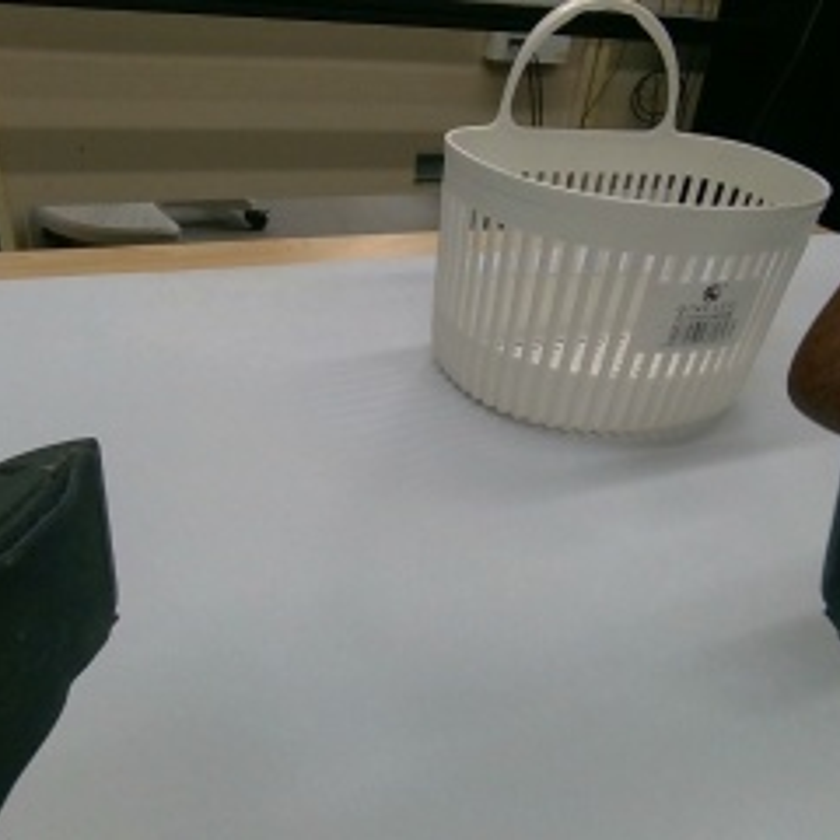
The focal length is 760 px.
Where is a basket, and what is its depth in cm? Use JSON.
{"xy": [621, 236], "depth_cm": 26.6}
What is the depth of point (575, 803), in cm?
18.1
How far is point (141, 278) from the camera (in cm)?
41.5
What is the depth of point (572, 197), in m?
0.265
